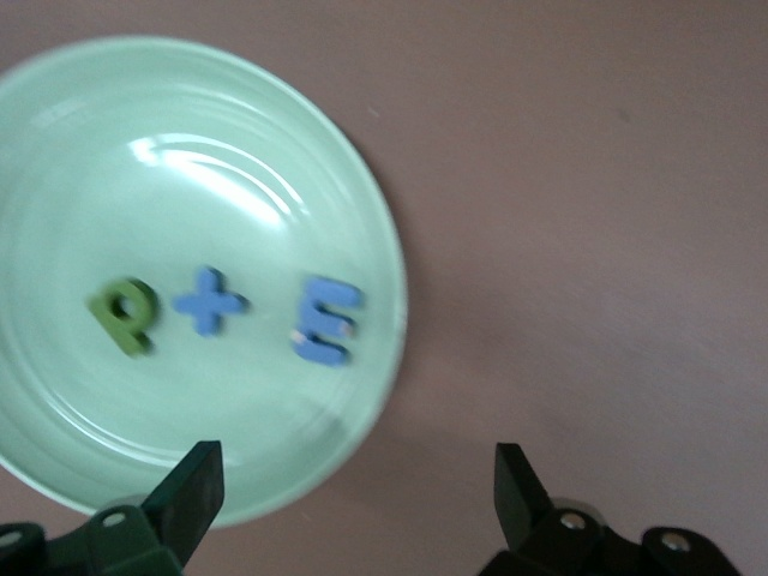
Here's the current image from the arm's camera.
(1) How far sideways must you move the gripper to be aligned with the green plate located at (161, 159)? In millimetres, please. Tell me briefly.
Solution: Best guess: 87 millimetres to the left.
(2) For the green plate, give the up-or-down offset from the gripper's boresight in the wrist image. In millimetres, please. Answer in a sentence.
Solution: The green plate is 116 millimetres up.
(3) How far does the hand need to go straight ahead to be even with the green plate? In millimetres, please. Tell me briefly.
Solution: About 44 millimetres, forward only.
